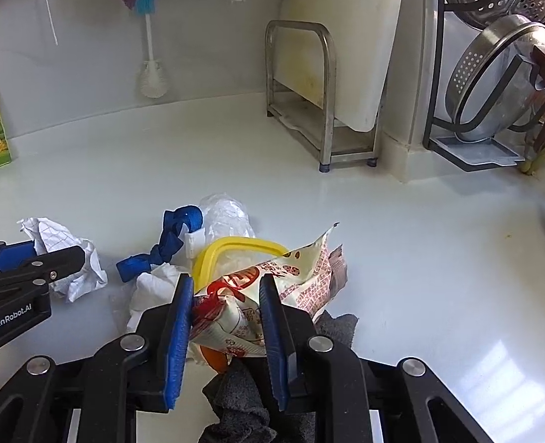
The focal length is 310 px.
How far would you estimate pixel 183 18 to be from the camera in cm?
38.6

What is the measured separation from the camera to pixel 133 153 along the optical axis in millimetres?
398

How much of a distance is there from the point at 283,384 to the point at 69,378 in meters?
0.055

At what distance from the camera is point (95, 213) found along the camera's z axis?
0.283m

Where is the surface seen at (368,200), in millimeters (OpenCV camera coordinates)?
(102, -21, 314)

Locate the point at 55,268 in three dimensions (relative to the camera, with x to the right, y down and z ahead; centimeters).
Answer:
(-12.3, 2.8, 14.3)

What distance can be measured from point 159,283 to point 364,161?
300 mm

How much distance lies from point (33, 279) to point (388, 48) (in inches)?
12.32

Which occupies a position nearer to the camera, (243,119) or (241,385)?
(241,385)

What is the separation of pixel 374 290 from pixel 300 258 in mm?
93

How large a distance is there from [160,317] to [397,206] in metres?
0.279

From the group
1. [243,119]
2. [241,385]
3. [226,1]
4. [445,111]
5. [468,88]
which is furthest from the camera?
[243,119]

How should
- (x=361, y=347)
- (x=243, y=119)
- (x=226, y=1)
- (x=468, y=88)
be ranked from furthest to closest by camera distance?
(x=243, y=119) > (x=226, y=1) > (x=468, y=88) > (x=361, y=347)

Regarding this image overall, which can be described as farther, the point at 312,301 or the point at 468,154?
the point at 468,154

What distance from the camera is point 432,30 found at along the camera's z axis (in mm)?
249

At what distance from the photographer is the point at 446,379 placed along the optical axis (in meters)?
0.158

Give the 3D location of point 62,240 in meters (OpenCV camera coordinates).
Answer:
(-0.137, 0.014, 0.168)

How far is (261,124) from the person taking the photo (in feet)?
1.576

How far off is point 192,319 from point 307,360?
0.167 ft

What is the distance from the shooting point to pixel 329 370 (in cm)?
6.6

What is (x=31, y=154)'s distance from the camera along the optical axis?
1.358 feet

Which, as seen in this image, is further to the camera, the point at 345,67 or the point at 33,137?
the point at 33,137

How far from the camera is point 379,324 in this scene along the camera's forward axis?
0.196 meters
